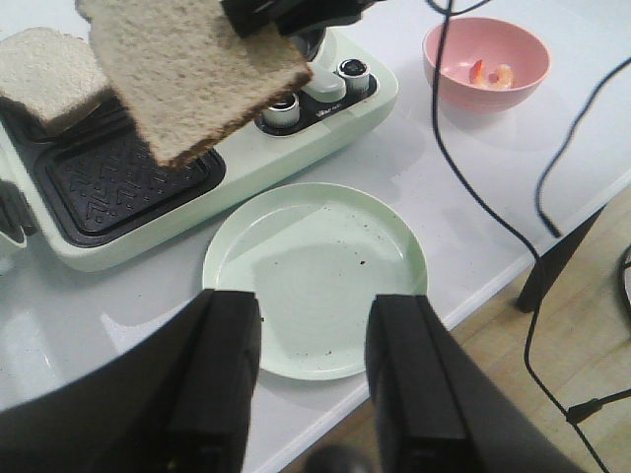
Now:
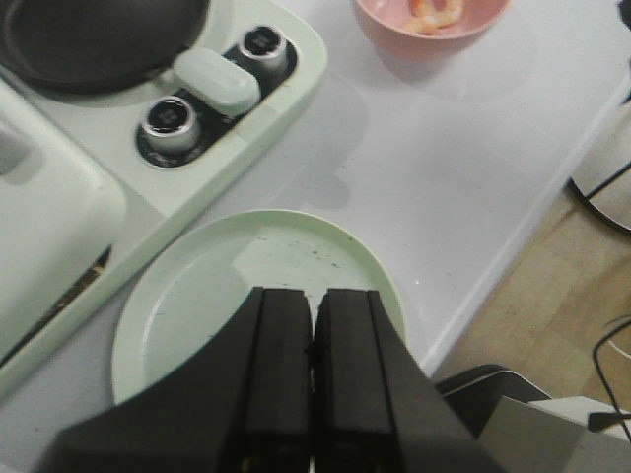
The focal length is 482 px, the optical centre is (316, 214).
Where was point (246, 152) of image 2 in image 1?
[328, 138]
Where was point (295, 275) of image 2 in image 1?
[347, 238]
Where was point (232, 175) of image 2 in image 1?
[314, 156]
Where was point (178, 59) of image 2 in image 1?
hidden
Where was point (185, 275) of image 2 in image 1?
[264, 221]
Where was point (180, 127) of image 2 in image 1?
[287, 107]
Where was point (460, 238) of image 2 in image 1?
[486, 239]
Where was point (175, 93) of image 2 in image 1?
hidden
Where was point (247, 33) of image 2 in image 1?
[344, 62]
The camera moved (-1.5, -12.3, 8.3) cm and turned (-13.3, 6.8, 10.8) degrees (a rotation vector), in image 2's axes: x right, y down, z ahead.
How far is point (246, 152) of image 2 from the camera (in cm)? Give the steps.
Match in image 1: (328, 138)
Lens distortion: small
Without the rotation = (328, 138) rotated by (13.3, -6.8, -10.8) degrees = (243, 21)
Parallax in y = 21 - 152 = -131 px
Pixels from centre = 21 - 214 = -193 px
Depth = (focal length * move down - pixels from centre * move ahead) / parallax = (482 * (-12.3) - (-193) * 8.3) / (-131) = (-5928.6 - (-1601.9)) / (-131) = -4326.7 / (-131) = 33.0 cm
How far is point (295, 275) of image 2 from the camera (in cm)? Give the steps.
Match in image 1: (347, 238)
Lens distortion: small
Without the rotation = (347, 238) rotated by (13.3, -6.8, -10.8) degrees = (283, 125)
Parallax in y = 125 - 275 = -150 px
Pixels from centre = 125 - 214 = -89 px
Depth = (focal length * move down - pixels from centre * move ahead) / parallax = (482 * (-12.3) - (-89) * 8.3) / (-150) = (-5928.6 - (-738.7)) / (-150) = -5189.9 / (-150) = 34.6 cm
